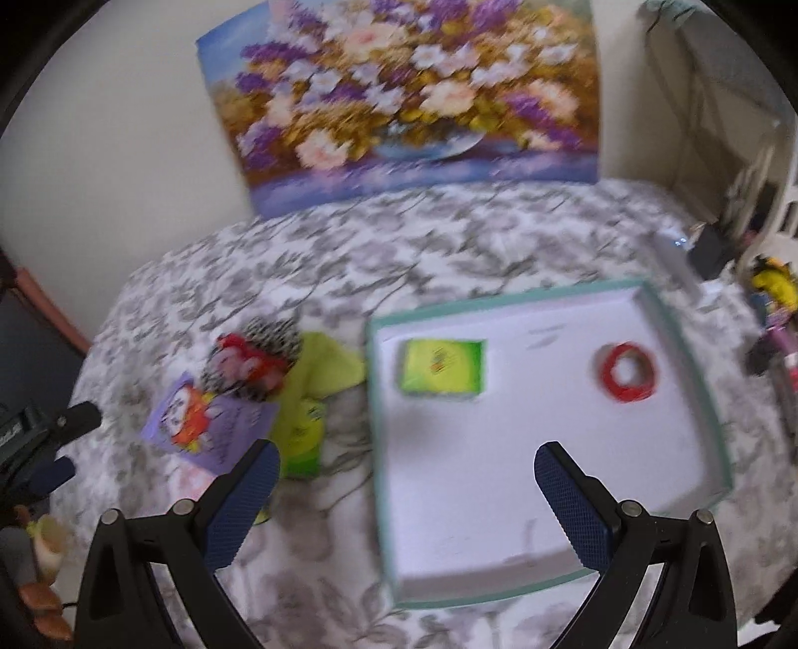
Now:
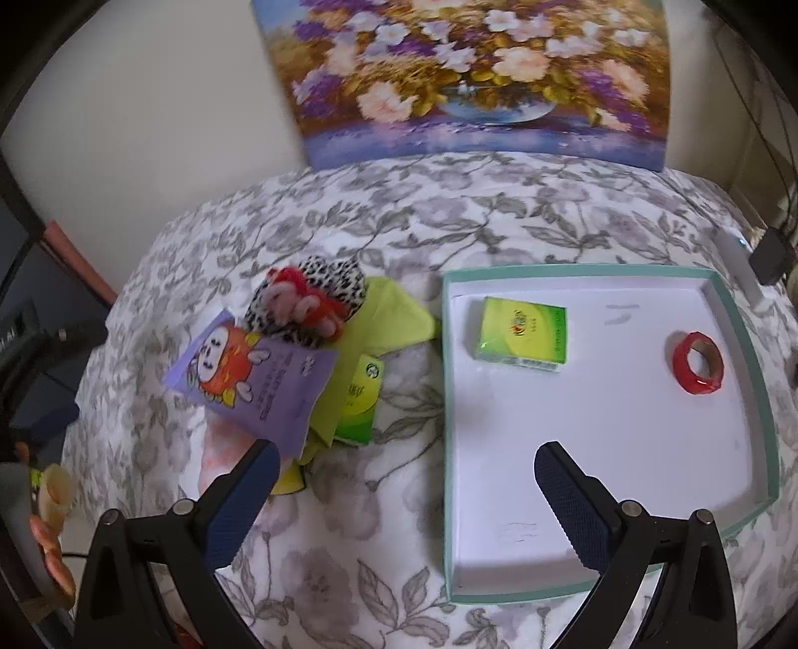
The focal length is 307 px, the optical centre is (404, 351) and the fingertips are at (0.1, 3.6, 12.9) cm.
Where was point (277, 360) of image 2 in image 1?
[230, 413]
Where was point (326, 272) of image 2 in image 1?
[267, 332]
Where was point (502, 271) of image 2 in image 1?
[425, 313]
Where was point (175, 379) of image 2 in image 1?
[151, 432]
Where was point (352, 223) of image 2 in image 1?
[295, 275]
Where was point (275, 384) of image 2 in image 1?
[230, 434]
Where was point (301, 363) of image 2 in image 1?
[249, 415]
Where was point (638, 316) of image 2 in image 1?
[563, 336]
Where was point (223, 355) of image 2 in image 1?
[186, 412]
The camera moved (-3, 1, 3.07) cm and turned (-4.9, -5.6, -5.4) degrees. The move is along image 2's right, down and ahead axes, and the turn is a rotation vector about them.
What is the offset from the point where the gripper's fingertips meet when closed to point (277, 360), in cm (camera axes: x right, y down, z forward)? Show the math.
Same point in image 1: (230, 413)
Lens distortion: too large to triangulate
Depth ≈ 15.1 cm
Right of the camera ≈ -6.6 cm
Down from the camera ≈ 0.4 cm
Offset = (right, down, depth) − fingertips = (-6.6, 0.4, 15.1) − (0.1, 3.6, 12.9) = (-6.7, -3.2, 2.2) cm
Would closing now pinch that exact spot? no
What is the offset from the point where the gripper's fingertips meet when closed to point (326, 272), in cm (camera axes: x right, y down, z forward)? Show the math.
Same point in image 1: (267, 332)
Lens distortion: small
With the camera's turn undone = (267, 332) rotated by (4.9, 5.6, 5.4) degrees = (304, 296)
Disparity in y = 296 − 272 = 24 px
Pixels from centre = 296 − 351 = -55 px
Depth = (focal length × move down − pixels from centre × move ahead) ÷ disparity = (307 × 1 − (-55) × 3.07) ÷ 24 = (307 − (-168.85)) ÷ 24 = 475.85 ÷ 24 = 19.8 cm
Right of the camera ≈ -5.2 cm
Down from the camera ≈ -5.3 cm
Offset = (right, down, depth) − fingertips = (-5.2, -5.3, 19.8) − (0.1, 3.6, 12.9) = (-5.3, -8.9, 6.9) cm
Would closing now pinch that exact spot? no
